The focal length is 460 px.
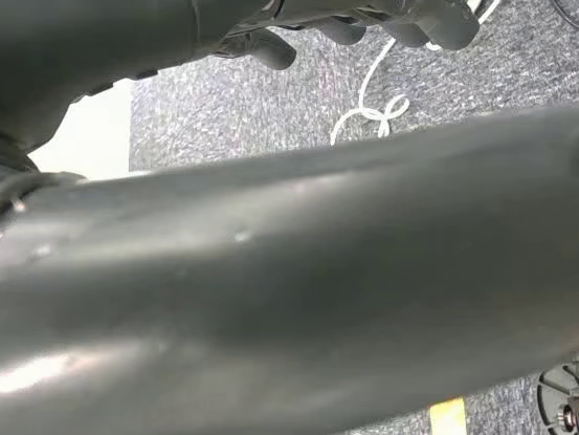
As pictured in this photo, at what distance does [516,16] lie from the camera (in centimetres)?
53.3

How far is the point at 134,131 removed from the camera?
131.7cm

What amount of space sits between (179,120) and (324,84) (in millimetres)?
489

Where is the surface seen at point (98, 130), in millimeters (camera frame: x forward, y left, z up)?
(1334, 533, 246)

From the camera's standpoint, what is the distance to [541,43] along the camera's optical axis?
1.662ft

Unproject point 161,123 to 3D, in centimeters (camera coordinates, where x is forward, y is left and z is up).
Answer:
(120.0, 32.4, 24.3)

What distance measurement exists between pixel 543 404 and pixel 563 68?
368mm

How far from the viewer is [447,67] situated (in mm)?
596

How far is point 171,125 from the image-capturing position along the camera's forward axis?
3.810 feet

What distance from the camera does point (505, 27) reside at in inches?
21.38

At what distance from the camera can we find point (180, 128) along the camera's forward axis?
1123 mm

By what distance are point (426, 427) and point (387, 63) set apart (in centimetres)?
51.0

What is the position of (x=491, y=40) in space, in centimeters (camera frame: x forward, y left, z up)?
(55.4, -25.9, 22.7)

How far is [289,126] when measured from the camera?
32.44 inches

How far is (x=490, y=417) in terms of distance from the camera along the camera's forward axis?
1.618 feet
